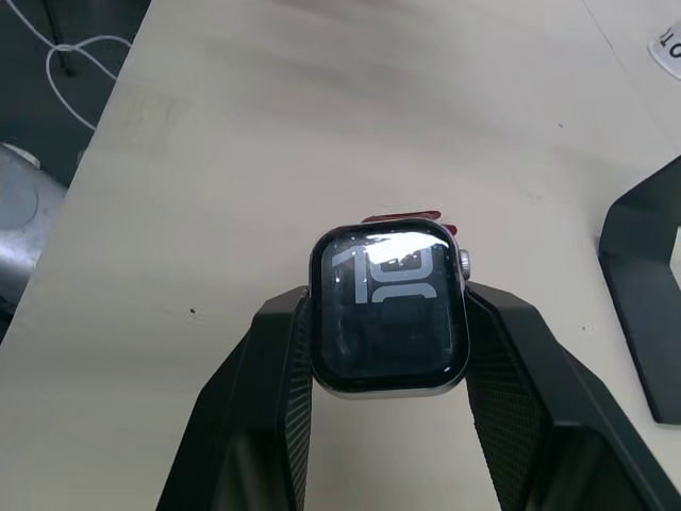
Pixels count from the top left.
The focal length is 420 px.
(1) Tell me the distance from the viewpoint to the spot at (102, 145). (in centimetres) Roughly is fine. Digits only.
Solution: 17
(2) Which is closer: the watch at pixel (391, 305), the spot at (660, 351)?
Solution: watch at pixel (391, 305)
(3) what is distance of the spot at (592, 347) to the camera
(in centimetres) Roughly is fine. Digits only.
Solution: 20
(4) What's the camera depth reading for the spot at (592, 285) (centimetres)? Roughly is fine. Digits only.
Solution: 22
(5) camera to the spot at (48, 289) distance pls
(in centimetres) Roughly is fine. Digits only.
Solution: 14
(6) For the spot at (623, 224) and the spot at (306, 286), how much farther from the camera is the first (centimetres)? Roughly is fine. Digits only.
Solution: 14
